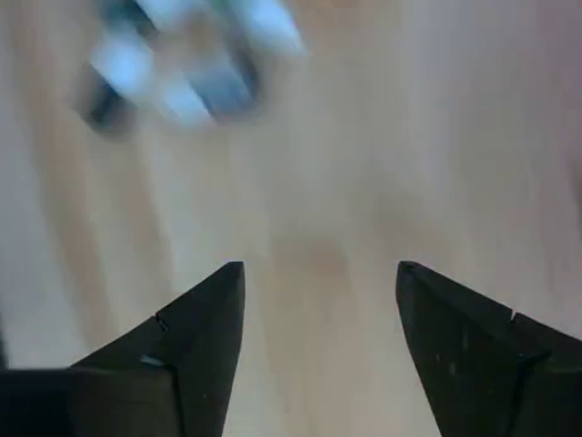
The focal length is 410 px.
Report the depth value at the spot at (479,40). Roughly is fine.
The camera depth at the spot at (479,40) is 15 cm.
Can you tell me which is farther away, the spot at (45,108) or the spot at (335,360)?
Of the spot at (45,108) and the spot at (335,360), the more remote from the camera is the spot at (45,108).
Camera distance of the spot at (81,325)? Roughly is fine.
The spot at (81,325) lies at roughly 24 cm from the camera.
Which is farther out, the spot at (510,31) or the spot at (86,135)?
Between the spot at (510,31) and the spot at (86,135), the more distant from the lens is the spot at (86,135).
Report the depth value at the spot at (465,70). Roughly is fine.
Along the camera's viewing axis, the spot at (465,70) is 16 cm out.
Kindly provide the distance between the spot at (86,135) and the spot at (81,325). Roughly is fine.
The distance separating the spot at (86,135) and the spot at (81,325) is roughly 11 cm.
